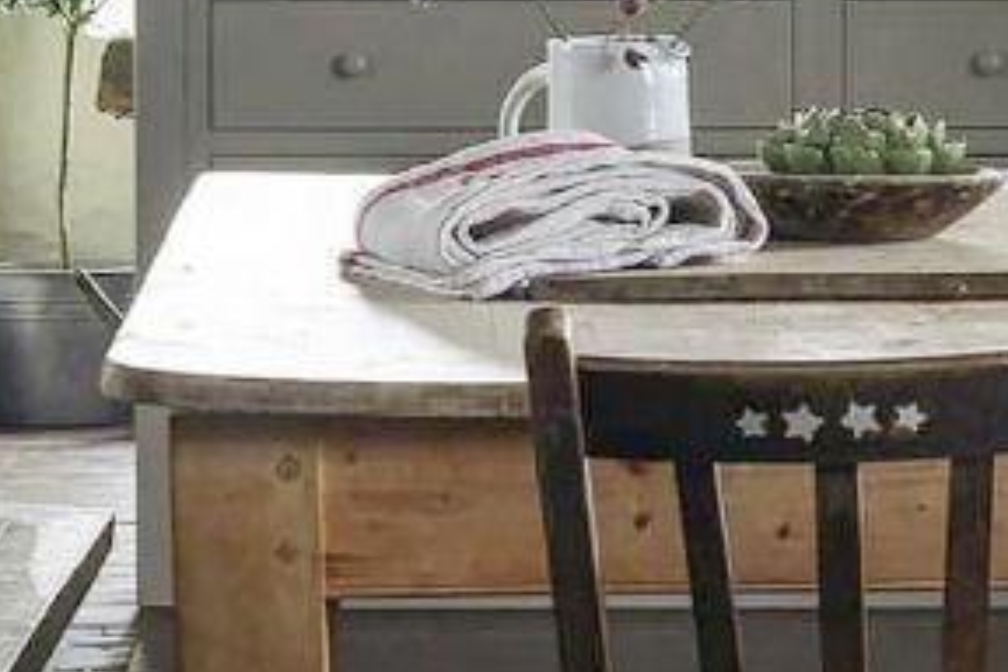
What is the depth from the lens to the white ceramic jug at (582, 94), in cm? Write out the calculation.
Edge pixels: (500, 103), (691, 121)
Real size parallel to the image plane ≈ 19.7 cm
Apparent size = √((691 - 500)² + (121 - 103)²) = 192 px
Focal length ≈ 3310 px
Depth = focal length × real size / apparent size = 3310 × 19.7 / 192 = 339.6 cm
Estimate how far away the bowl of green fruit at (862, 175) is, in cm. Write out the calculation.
Edge pixels: (753, 178), (1000, 178)
Real size parallel to the image plane ≈ 23.7 cm
Apparent size = 1000 - 753 = 247 px
Depth = focal length × real size / apparent size = 3310 × 23.7 / 247 = 317.6 cm
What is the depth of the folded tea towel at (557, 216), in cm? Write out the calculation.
Edge pixels: (342, 262), (756, 194)
Real size parallel to the image plane ≈ 38.2 cm
Apparent size = √((756 - 342)² + (262 - 194)²) = 420 px
Depth = focal length × real size / apparent size = 3310 × 38.2 / 420 = 301.1 cm
